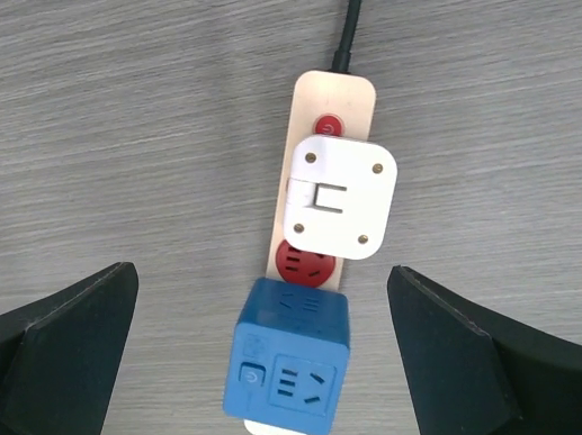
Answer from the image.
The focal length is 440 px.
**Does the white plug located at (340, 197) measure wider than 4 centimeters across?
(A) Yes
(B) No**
A

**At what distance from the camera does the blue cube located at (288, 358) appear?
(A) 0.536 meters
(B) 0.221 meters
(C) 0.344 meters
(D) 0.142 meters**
B

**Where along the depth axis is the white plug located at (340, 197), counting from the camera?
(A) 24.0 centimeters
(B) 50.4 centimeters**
A

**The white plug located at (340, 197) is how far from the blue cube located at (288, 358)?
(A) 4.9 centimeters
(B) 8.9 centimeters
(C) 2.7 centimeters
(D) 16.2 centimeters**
B

